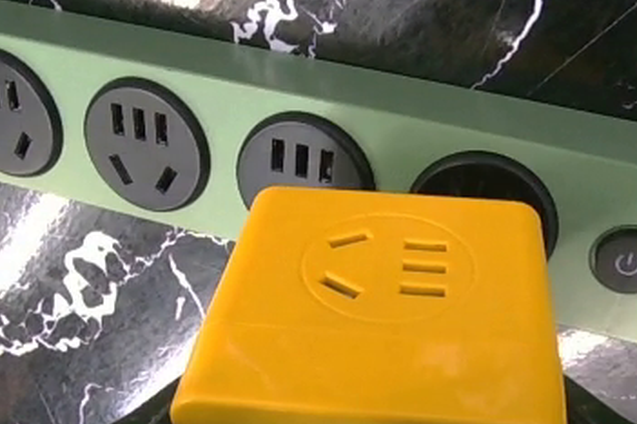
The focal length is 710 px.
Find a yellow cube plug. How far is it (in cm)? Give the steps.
Pixel: (385, 397)
Edges: (178, 389), (565, 416)
Size in pixels = √((565 - 178)² + (416 - 389)²) = 388 px
Actual size ≈ 5.6 cm
Depth = focal length · actual size / size in pixels = 710 · 5.6 / 388 = 10.2 cm
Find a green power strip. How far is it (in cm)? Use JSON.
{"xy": [320, 171], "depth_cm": 17.3}
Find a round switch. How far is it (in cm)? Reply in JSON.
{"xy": [627, 265], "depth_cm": 16.3}
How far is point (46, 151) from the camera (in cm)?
19.5
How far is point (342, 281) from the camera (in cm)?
12.0
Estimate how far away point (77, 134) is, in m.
0.19
